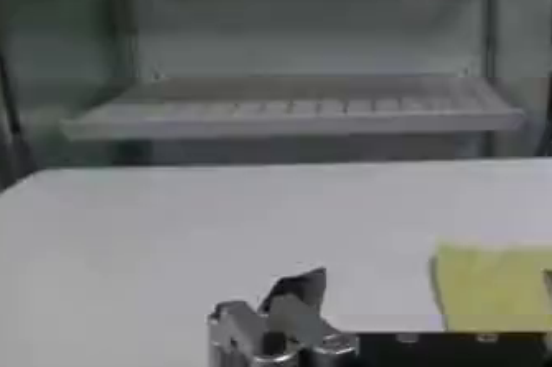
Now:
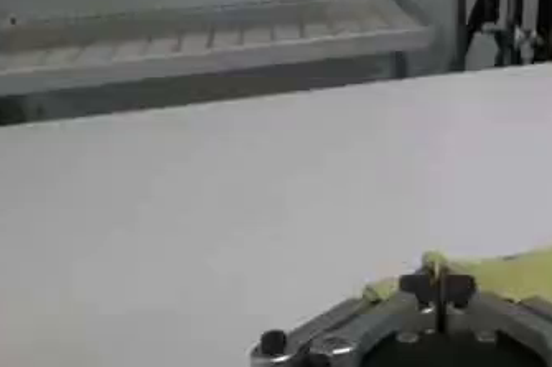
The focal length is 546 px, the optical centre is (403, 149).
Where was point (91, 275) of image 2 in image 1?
[220, 297]
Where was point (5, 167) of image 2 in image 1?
[154, 200]
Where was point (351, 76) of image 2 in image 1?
[440, 149]
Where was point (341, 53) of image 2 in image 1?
[435, 127]
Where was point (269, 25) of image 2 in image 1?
[371, 96]
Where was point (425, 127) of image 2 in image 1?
[509, 204]
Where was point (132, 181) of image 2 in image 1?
[254, 224]
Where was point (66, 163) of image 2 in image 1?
[201, 203]
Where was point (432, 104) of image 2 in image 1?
[517, 184]
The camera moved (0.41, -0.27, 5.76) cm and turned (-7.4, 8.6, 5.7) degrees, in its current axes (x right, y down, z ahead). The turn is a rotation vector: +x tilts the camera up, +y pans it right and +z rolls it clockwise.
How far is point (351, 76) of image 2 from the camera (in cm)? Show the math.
Match in image 1: (440, 149)
Lens distortion: small
Corrected for the turn = (440, 149) rotated by (7.4, -8.6, -5.7) degrees = (354, 78)
Shift in x = 354 - 351 = 3 px, too small to triangulate
Depth ≈ 139.0 cm
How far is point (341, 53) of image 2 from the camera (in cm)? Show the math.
Match in image 1: (435, 127)
Lens distortion: small
Corrected for the turn = (435, 127) rotated by (7.4, -8.6, -5.7) degrees = (347, 56)
Shift in x = 347 - 341 = 6 px, too small to triangulate
Depth ≈ 101.7 cm
